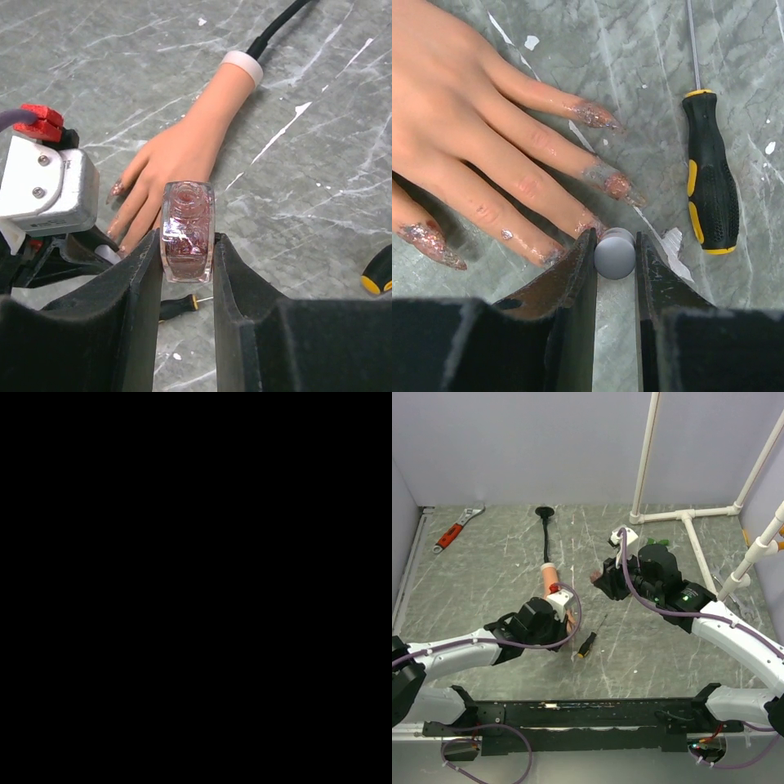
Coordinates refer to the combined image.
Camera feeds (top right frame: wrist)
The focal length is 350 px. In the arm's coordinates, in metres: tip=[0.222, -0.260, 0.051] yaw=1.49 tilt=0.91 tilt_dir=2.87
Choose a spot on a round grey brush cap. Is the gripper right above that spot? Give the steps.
Round grey brush cap: pixel (615, 255)
Going straight down, the gripper lands at: (620, 239)
Gap right in the image ≈ -0.006 m
Gap up in the image ≈ -0.002 m
Image right, in the arm's axes = (cos(yaw), sin(yaw)) = (cos(1.49), sin(1.49)) = (0.081, 0.997)
Image up, in the arm's axes = (-sin(yaw), cos(yaw)) = (-0.997, 0.081)
Move = gap right × image right + gap up × image up = -0.006 × (0.081, 0.997) + (-0.002) × (-0.997, 0.081) = (0.002, -0.006) m
New position = tip + move = (0.222, -0.260) + (0.002, -0.006) = (0.224, -0.266) m
Distance to move = √(0.002² + (-0.006)²) = 0.006 m
Lined up (within 0.02 m)? 0.006 < 0.02, so yes
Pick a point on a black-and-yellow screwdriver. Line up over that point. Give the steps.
Black-and-yellow screwdriver: pixel (709, 183)
Going straight down, the gripper lands at: (620, 239)
Gap right in the image ≈ 0.048 m
Gap up in the image ≈ 0.025 m
Image right, in the arm's axes = (cos(yaw), sin(yaw)) = (cos(1.49), sin(1.49)) = (0.081, 0.997)
Image up, in the arm's axes = (-sin(yaw), cos(yaw)) = (-0.997, 0.081)
Move = gap right × image right + gap up × image up = 0.048 × (0.081, 0.997) + 0.025 × (-0.997, 0.081) = (-0.021, 0.050) m
New position = tip + move = (0.222, -0.260) + (-0.021, 0.050) = (0.201, -0.210) m
Distance to move = √((-0.021)² + 0.050²) = 0.054 m
Lined up already (within 0.02 m)? 0.054 ≥ 0.02, so no
